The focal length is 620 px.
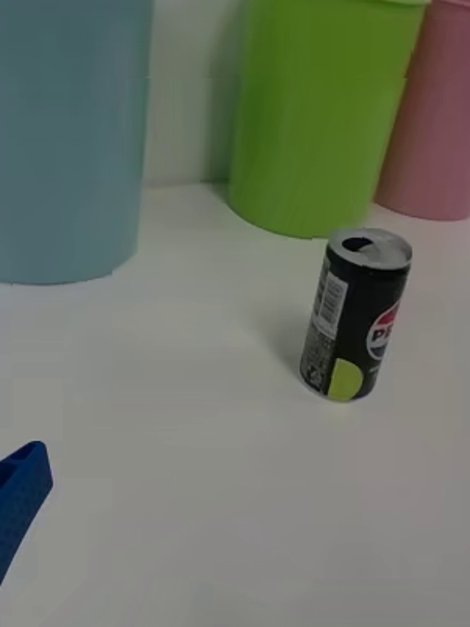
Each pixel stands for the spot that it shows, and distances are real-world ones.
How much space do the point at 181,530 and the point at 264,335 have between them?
17.9 centimetres

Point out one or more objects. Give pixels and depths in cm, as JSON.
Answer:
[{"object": "lime green bin", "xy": [322, 100], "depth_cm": 51.5}, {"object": "pink bin", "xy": [459, 100], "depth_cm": 59.0}, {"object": "light blue bin", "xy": [35, 100], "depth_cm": 39.2}]

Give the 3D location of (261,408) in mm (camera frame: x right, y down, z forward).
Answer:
(17, 59, 386)

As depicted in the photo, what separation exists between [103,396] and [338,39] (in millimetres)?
333

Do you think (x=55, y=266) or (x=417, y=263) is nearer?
(x=55, y=266)

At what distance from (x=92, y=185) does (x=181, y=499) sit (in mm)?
233

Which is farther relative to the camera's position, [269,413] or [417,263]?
[417,263]

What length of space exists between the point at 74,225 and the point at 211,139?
24.6cm

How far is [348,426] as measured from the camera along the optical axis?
38.0cm

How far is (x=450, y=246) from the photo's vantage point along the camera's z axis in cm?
61.8

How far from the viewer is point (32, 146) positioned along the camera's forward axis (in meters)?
0.409

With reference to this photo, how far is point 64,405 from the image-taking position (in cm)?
37.4

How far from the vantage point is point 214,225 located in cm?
59.1

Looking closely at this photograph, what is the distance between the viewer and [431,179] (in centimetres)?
63.8

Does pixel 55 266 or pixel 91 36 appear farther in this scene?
pixel 55 266

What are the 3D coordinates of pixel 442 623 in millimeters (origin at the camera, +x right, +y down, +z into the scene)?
(93, 139, 275)

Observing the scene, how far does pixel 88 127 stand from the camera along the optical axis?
415 mm

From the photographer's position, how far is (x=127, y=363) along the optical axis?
411mm
